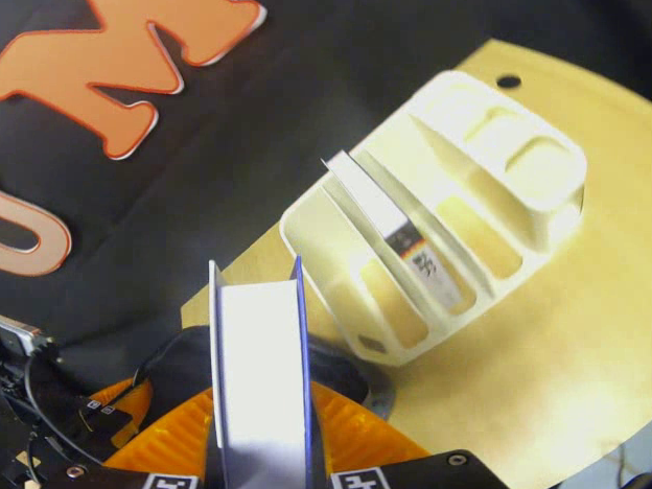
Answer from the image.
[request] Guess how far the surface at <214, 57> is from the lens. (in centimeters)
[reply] 41.6 centimeters.
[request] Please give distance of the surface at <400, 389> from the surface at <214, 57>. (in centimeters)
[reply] 61.7 centimeters.
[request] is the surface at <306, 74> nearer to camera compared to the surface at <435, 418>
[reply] No.
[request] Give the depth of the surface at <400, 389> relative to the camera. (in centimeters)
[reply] 44.4 centimeters.
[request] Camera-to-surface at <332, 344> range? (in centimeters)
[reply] 54.8 centimeters.
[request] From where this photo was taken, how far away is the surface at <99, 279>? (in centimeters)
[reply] 60.3 centimeters.
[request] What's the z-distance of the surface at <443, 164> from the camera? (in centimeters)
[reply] 49.0 centimeters.
